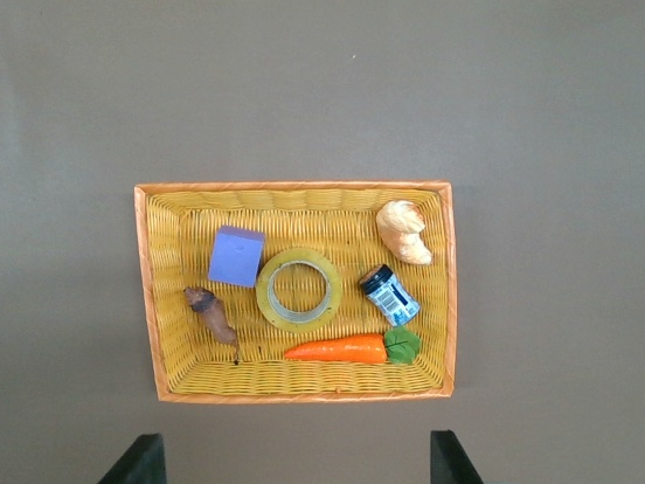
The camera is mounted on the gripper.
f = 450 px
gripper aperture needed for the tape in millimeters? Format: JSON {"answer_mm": 115}
